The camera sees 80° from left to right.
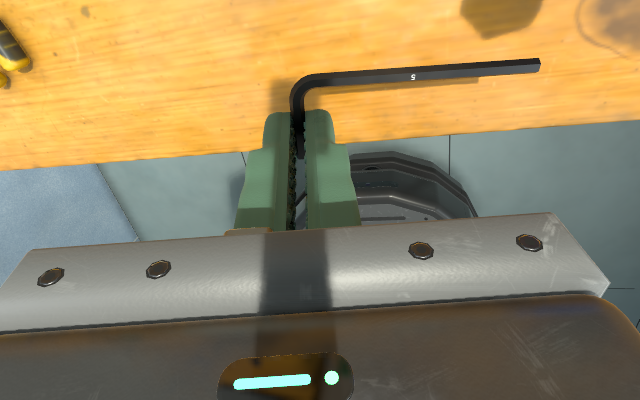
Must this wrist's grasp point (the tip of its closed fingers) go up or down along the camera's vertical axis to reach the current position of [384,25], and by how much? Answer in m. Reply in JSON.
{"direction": "up", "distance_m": 0.059}

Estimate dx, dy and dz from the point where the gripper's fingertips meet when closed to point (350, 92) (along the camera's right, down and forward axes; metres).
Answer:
(0.026, -0.032, 0.053)

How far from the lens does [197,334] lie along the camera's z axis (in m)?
0.060

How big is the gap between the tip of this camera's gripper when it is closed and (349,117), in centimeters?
6.9

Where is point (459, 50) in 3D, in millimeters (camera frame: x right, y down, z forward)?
(70, -75, 191)

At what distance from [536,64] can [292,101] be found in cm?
9.2

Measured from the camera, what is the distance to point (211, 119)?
24.0 cm

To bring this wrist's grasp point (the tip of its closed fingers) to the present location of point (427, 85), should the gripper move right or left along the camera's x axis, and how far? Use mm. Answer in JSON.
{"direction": "right", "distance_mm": 66}

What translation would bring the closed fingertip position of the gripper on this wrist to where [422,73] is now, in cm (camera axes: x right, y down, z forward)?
(4.7, -1.9, -1.9)

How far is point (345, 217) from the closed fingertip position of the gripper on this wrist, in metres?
0.071

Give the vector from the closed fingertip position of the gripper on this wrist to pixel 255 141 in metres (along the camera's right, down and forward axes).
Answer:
(-0.033, -0.009, 0.083)

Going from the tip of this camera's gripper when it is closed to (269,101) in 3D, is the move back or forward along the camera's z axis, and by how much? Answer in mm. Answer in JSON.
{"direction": "forward", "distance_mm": 65}

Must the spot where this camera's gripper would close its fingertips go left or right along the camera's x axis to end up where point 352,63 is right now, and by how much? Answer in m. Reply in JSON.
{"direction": "right", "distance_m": 0.026}

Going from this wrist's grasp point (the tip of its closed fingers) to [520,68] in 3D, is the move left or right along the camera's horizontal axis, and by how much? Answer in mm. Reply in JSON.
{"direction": "right", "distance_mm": 83}

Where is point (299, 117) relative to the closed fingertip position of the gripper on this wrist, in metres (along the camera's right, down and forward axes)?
(0.000, -0.004, -0.009)

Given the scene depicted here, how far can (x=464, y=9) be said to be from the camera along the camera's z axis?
0.592ft

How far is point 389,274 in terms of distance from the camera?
0.225 ft

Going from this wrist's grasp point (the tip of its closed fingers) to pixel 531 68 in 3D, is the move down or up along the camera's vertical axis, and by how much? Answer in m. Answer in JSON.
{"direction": "up", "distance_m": 0.020}
